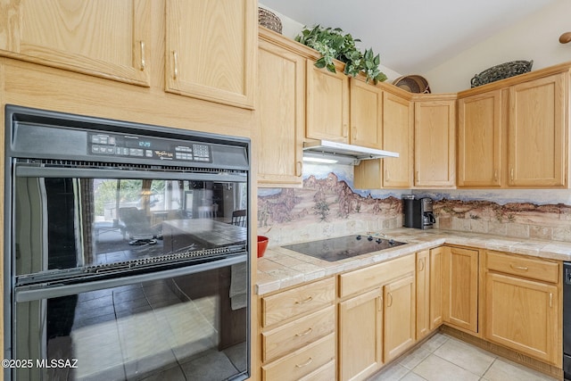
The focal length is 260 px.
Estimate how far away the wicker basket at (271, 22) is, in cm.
165.0
